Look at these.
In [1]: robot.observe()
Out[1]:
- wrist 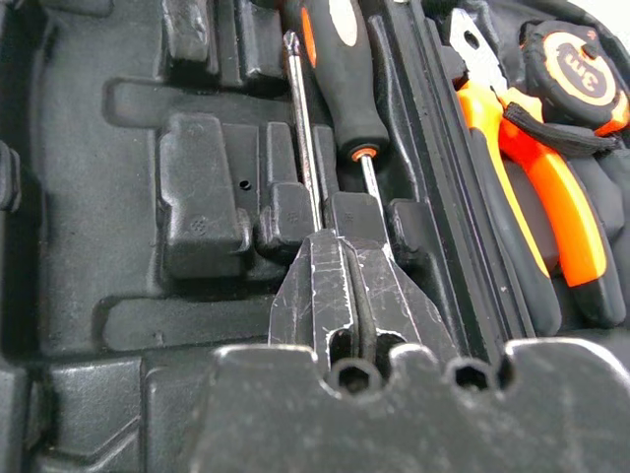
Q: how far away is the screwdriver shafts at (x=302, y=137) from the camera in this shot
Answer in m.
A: 0.12 m
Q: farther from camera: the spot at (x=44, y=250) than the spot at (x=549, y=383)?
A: yes
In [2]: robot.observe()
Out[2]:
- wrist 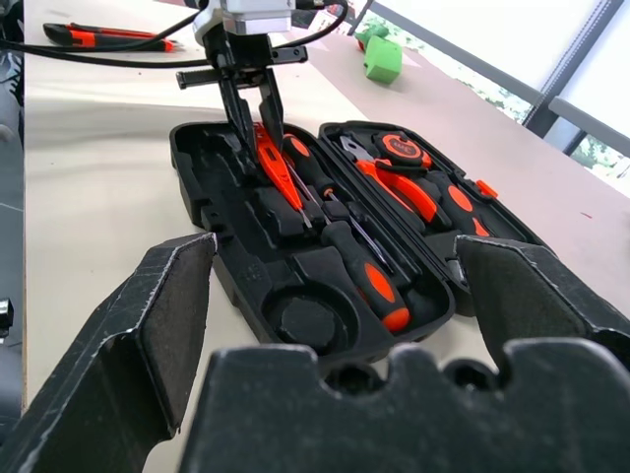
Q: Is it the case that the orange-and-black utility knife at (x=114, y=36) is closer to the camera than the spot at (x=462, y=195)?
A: no
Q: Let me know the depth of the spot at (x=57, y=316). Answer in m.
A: 0.20 m
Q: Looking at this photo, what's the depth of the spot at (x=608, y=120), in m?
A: 0.73 m
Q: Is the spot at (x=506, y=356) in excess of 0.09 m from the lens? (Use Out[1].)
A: no
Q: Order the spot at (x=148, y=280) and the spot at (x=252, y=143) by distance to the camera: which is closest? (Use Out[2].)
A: the spot at (x=148, y=280)
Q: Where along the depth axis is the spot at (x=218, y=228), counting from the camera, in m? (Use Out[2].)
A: 0.26 m
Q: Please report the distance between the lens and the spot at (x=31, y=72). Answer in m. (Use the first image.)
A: 0.11 m
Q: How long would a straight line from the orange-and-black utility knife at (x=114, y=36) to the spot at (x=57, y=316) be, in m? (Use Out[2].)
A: 0.39 m
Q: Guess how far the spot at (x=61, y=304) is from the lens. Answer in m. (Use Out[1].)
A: 0.09 m
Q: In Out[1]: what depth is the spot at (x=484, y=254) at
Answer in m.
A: 0.12 m
